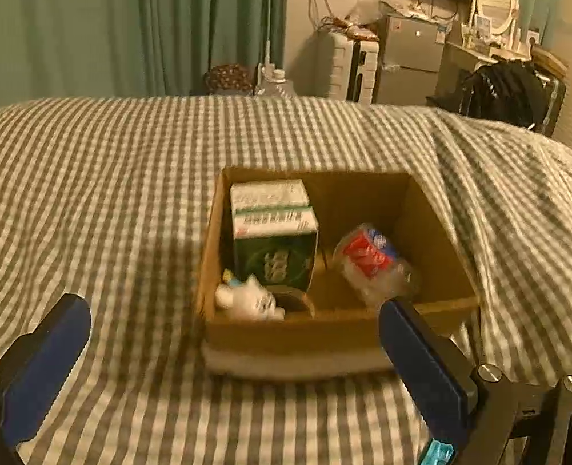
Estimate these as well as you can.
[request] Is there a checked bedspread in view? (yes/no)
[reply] yes
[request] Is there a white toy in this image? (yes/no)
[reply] yes
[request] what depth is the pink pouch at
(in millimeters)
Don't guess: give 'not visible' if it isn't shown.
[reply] not visible
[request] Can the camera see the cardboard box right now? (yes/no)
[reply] yes
